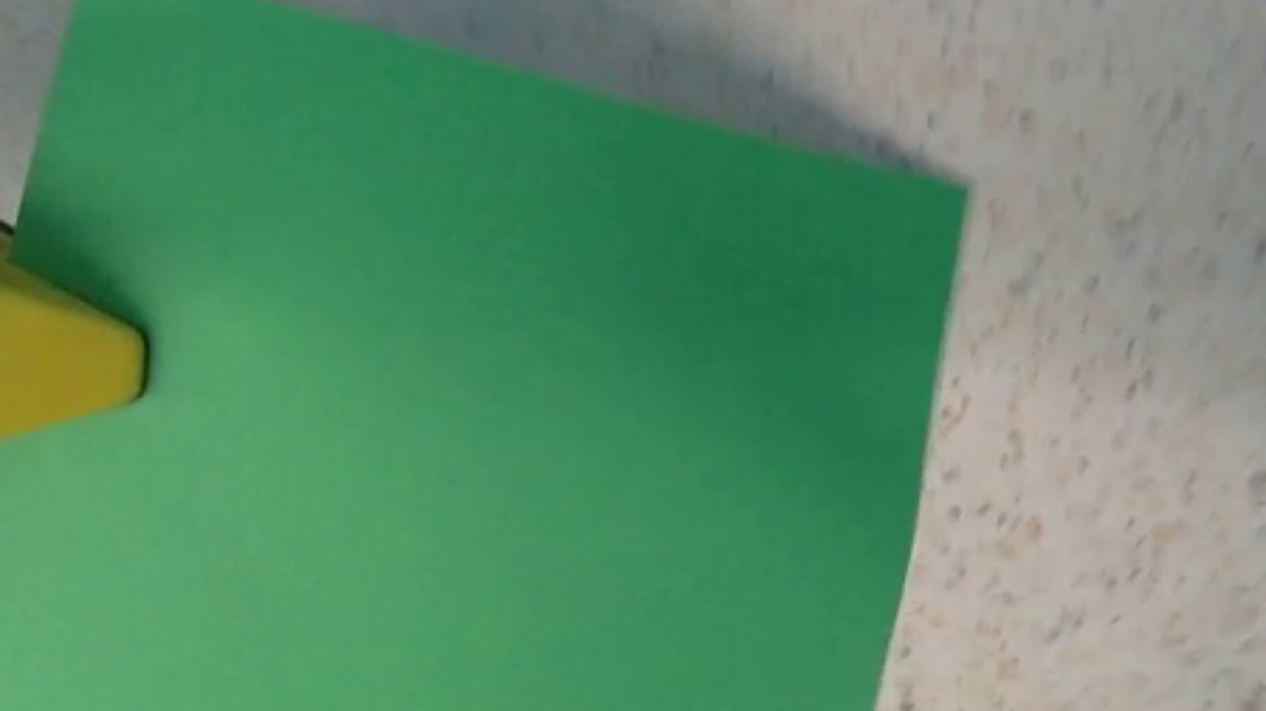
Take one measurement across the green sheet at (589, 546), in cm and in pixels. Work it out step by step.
Actual span: about 16.8 cm
Edge pixels: (93, 420), (891, 623)
Span in the image = sqrt((891 - 93)^2 + (623 - 420)^2) = 823 px
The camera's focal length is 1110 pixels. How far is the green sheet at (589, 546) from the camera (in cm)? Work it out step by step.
Depth = focal length * actual span / span in the image = 1110 * 16.8 / 823 = 22.7 cm
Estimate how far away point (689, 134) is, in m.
0.227
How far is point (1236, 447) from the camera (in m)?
0.213
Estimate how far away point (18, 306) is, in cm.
20.5
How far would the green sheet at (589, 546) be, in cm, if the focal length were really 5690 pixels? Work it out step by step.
Depth = focal length * actual span / span in the image = 5690 * 16.8 / 823 = 116.2 cm
